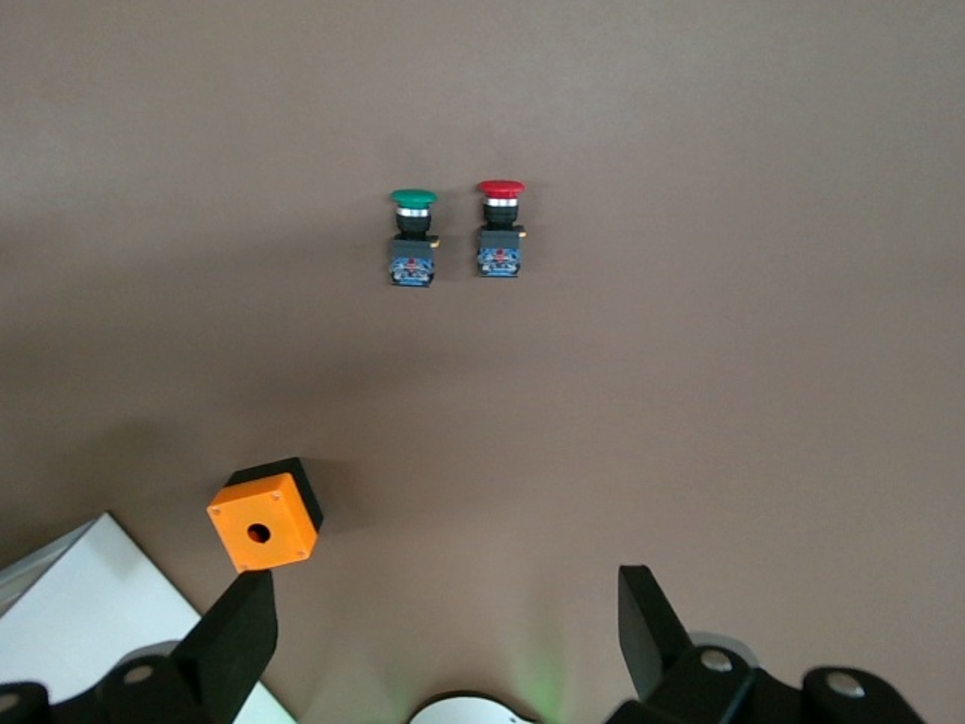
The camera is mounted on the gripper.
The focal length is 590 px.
Quick check: width of the orange box?
3.2 inches
Can you tell how far the orange box is from the camera?
21.0 inches
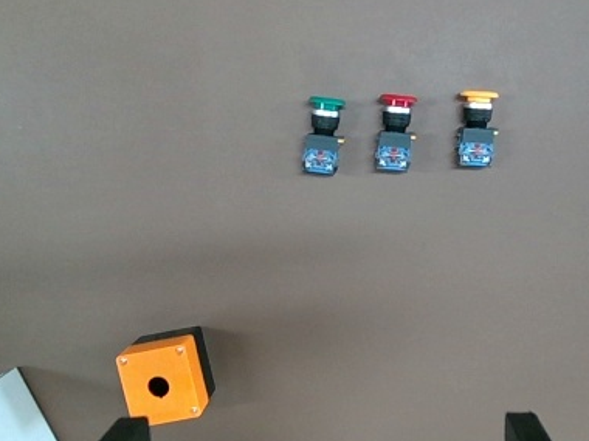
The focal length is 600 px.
Can you tell how far the orange box is from the camera?
23.7 inches
